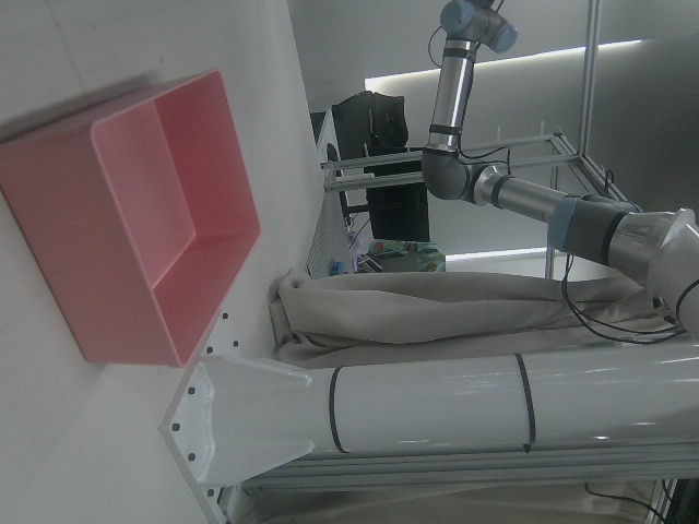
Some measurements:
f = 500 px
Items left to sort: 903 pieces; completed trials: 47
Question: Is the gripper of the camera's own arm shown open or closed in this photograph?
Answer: That gripper is not visible.

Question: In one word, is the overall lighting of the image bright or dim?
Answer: Dim

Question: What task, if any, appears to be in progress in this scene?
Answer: No task is clearly in progress, as nothing is visibly being handled.

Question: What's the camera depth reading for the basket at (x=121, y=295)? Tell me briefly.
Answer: Looks like 451 mm.

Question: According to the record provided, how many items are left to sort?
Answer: 903 pieces

